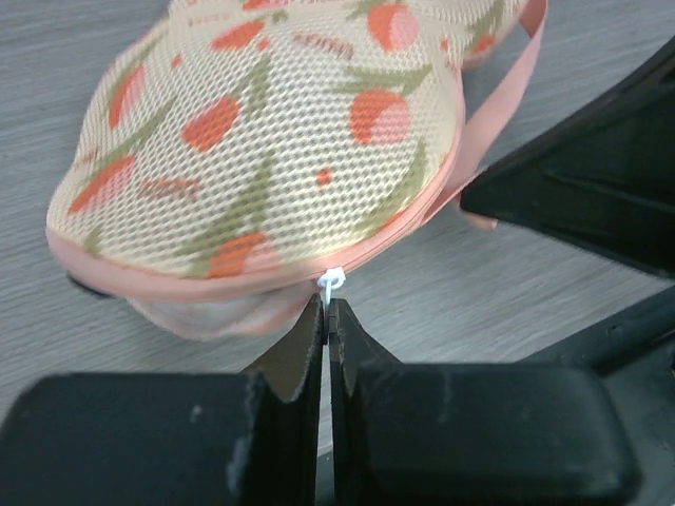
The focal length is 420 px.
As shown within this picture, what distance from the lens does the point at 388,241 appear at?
14.8 cm

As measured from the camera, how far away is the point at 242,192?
131 millimetres

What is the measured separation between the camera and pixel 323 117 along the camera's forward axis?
142 millimetres

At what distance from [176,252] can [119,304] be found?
12.0cm

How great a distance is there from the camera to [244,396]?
3.3cm

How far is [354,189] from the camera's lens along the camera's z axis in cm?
14.0

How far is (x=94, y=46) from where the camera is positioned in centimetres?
22.2

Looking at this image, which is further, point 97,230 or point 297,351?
point 97,230

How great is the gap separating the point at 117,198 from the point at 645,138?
170mm

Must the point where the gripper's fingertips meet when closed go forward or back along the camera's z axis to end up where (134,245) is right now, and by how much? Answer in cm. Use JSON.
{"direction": "back", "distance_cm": 2.4}

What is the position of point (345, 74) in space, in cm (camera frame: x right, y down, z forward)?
(0.3, -6.6, 15.0)

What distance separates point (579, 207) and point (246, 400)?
15.5cm

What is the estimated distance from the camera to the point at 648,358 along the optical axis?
0.306 m

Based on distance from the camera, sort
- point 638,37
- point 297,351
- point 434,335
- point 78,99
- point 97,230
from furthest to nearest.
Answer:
point 638,37
point 434,335
point 78,99
point 97,230
point 297,351

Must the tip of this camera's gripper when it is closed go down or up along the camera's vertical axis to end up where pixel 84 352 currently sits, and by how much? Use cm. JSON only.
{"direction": "down", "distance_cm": 3.3}

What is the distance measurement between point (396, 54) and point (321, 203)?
0.074 metres

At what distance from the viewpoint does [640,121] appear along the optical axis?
0.420 feet

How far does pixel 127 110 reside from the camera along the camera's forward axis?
6.19 inches

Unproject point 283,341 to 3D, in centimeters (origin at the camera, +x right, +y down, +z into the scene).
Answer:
(-1.4, 2.1, 10.2)

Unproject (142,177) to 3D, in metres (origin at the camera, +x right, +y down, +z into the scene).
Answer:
(-0.064, -0.026, 0.135)

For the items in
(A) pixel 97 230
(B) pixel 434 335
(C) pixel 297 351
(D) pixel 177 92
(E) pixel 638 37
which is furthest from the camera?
(E) pixel 638 37

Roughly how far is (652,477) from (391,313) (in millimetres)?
232

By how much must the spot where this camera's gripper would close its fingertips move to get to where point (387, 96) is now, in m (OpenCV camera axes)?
(0.022, -0.077, 0.004)

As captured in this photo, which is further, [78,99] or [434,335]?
[434,335]

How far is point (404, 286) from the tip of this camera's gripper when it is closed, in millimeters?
120

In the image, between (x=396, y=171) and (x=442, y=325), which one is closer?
(x=396, y=171)
